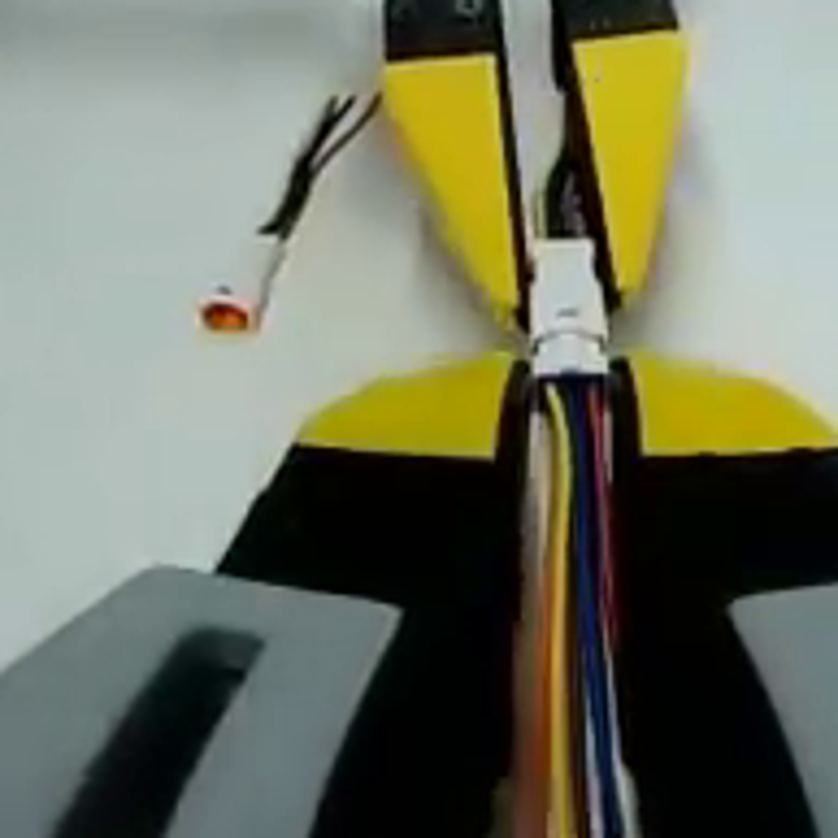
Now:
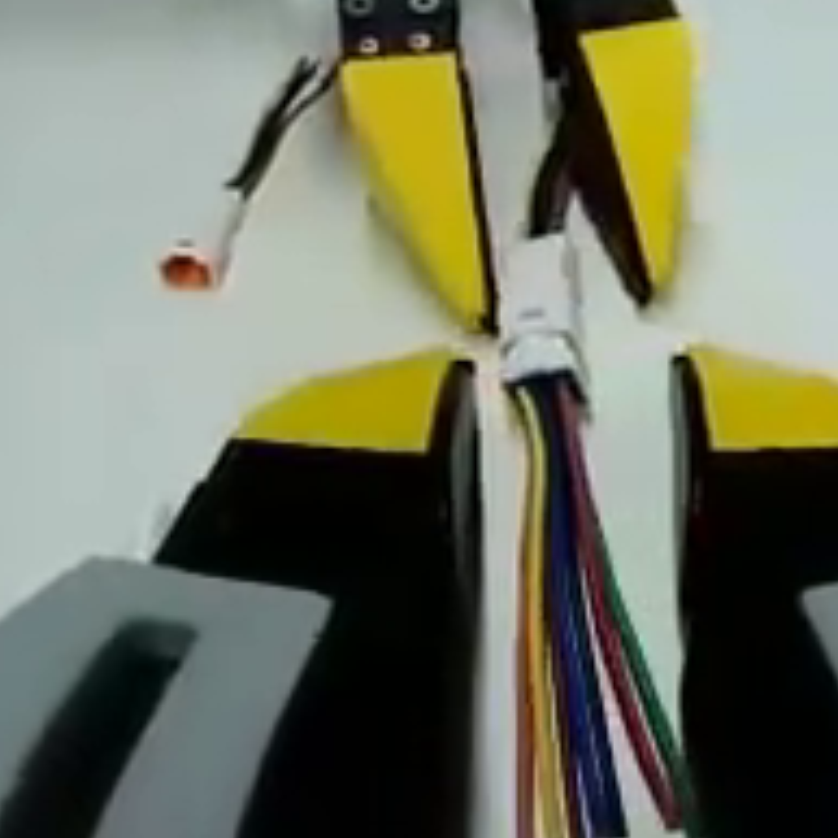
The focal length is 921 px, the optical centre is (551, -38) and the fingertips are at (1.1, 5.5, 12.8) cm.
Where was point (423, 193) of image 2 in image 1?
[461, 195]
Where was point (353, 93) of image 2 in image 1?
[396, 100]
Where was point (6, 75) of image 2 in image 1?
[41, 99]
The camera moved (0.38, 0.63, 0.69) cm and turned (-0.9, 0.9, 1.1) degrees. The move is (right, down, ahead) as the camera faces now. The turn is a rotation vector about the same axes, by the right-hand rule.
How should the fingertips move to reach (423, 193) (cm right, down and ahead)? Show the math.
In image 1: (461, 195)
Lens distortion: small
Without the rotation = (461, 195) rotated by (0.9, -0.9, -1.1) degrees = (451, 182)
Parallax in x = 451 - 423 = 28 px
Pixels from centre = 451 - 551 = -100 px
Depth = (focal length * move right - pixels from centre * move ahead) / parallax = (921 * 0.38 - (-100) * 0.69) / 28 = (349.98 - (-69)) / 28 = 418.98 / 28 = 15.0 cm
Right of the camera: about -2.2 cm
Down from the camera: about 3.9 cm
From the fingertips = (right, down, depth) - fingertips = (-2.2, 3.9, 15.0) - (1.1, 5.5, 12.8) = (-3.3, -1.6, 2.2) cm
Between the fingers? no
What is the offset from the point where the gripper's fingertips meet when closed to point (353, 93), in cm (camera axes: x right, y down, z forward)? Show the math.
In image 1: (396, 100)
Lens distortion: small
Without the rotation = (396, 100) rotated by (0.9, -0.9, -1.1) degrees = (384, 89)
Parallax in x = 384 - 353 = 31 px
Pixels from centre = 384 - 551 = -167 px
Depth = (focal length * move right - pixels from centre * move ahead) / parallax = (921 * 0.38 - (-167) * 0.69) / 31 = (349.98 - (-115.23)) / 31 = 465.21 / 31 = 15.0 cm
Right of the camera = (x - centre x) * depth / focal length = (353 - 551) * 15.0 / 921 = -3.2 cm
Down from the camera = (y - centre y) * depth / focal length = (93 - (-38)) * 15.0 / 921 = 2.1 cm
From the fingertips = (right, down, depth) - fingertips = (-3.2, 2.1, 15.0) - (1.1, 5.5, 12.8) = (-4.3, -3.4, 2.2) cm
Between the fingers? no
